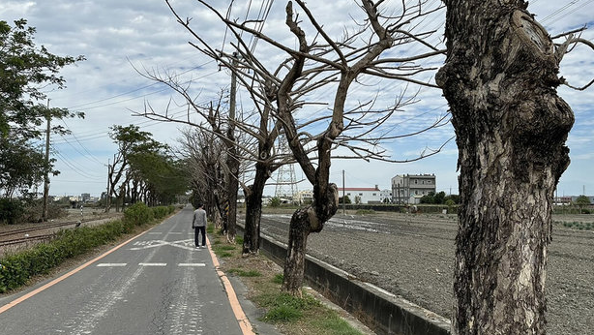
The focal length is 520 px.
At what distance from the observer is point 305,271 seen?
42.5 feet

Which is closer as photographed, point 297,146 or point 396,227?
point 297,146

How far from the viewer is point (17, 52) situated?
2573 cm

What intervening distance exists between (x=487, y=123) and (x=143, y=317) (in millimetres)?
6322

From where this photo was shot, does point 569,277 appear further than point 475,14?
Yes

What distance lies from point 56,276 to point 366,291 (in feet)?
24.2

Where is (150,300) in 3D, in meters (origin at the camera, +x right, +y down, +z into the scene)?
(-2.53, 2.30, 9.05)

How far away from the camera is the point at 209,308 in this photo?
8.55 m

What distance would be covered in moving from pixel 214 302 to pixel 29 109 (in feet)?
75.0

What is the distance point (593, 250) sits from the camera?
2349 centimetres

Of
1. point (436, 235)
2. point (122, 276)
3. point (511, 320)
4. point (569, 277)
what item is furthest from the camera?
point (436, 235)

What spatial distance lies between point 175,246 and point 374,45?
1459cm

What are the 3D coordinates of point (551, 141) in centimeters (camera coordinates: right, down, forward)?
(140, -14, 291)

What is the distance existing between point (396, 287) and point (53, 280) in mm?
7509

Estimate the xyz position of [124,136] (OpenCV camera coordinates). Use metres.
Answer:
(-17.08, -3.11, 51.36)

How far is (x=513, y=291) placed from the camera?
114 inches

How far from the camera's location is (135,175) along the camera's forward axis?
206 ft

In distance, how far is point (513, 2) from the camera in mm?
3070

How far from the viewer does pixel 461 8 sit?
3.24 metres

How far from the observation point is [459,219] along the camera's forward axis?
126 inches

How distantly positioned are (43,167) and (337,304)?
35939mm

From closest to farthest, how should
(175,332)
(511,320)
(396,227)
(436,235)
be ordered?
1. (511,320)
2. (175,332)
3. (436,235)
4. (396,227)

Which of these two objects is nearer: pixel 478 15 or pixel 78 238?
pixel 478 15
